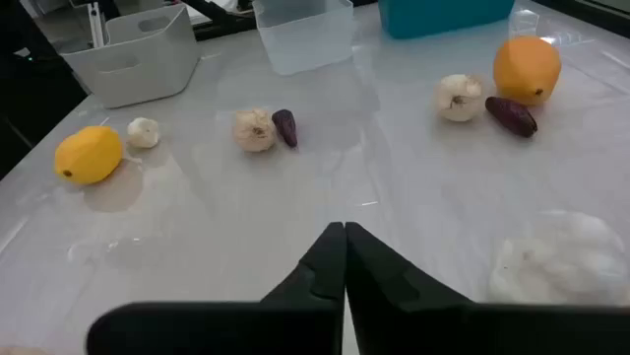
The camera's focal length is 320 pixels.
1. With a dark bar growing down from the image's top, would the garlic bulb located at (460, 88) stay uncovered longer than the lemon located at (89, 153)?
no
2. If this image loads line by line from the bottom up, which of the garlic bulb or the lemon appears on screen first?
the lemon
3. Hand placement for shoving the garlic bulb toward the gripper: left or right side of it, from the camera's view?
right
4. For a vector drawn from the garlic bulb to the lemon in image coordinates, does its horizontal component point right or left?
left
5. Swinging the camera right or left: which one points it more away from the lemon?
right
